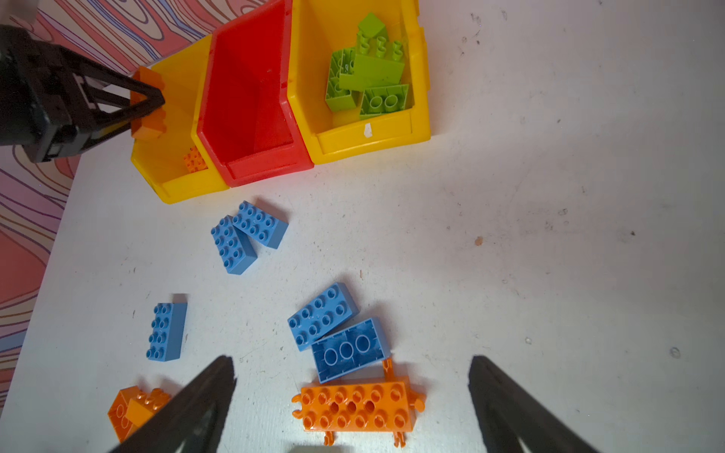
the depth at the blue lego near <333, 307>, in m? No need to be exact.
~0.24 metres.
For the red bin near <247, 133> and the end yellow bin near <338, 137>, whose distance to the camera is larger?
The red bin.
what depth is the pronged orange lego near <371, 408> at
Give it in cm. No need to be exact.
~21 centimetres.
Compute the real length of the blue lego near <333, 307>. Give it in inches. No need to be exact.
~3 inches.
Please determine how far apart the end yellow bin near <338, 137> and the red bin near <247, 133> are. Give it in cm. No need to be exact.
~16 centimetres.
